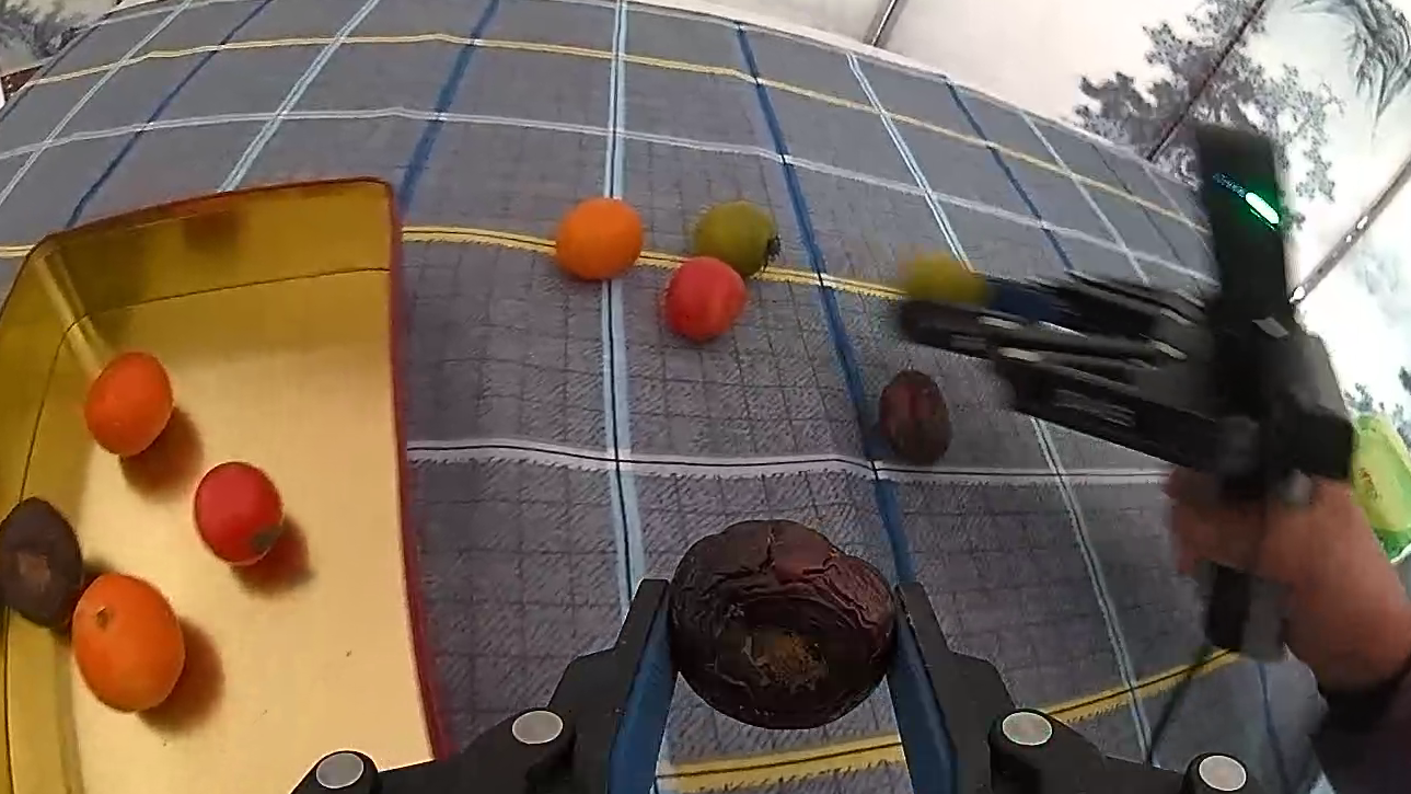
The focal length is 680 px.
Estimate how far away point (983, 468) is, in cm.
29.7
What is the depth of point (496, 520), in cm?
20.6
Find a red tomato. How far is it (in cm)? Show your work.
Position in the image: (705, 292)
Edges: (679, 334), (726, 264)
Size in the image = sqrt((726 - 679)^2 + (334 - 264)^2) = 84 px
Physical size: about 3.5 cm
Depth = focal length * physical size / size in the image = 680 * 3.5 / 84 = 28.3 cm
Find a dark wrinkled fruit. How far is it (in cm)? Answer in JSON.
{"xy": [784, 629], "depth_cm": 9.9}
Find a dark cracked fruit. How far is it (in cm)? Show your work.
Position in the image: (912, 406)
Edges: (915, 370), (915, 462)
Size in the image = 462 - 370 = 92 px
Physical size: about 3.8 cm
Depth = focal length * physical size / size in the image = 680 * 3.8 / 92 = 28.1 cm
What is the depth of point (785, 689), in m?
0.099
